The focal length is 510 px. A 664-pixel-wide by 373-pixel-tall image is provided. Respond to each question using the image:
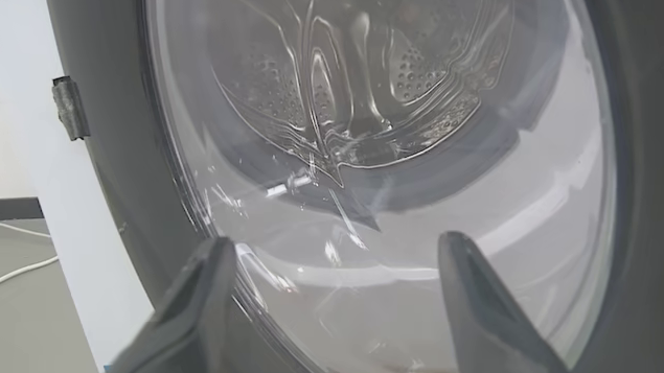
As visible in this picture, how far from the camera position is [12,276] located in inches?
37.74

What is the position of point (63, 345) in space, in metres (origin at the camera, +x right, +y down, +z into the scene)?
(-0.419, 0.249, 0.801)

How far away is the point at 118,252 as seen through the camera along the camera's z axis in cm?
49.3

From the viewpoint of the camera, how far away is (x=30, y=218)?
112.5 centimetres

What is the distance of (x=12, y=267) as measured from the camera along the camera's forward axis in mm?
979

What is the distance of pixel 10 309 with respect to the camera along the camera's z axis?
2.881 ft

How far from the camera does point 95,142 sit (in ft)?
1.30

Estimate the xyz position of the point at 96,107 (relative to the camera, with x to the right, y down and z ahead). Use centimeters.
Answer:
(-16.4, -5.5, 36.8)

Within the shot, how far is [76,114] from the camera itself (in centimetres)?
39.7

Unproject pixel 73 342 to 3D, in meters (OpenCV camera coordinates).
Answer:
(-0.403, 0.245, 0.803)

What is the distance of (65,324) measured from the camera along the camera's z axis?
2.754ft

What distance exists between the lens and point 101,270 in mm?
503
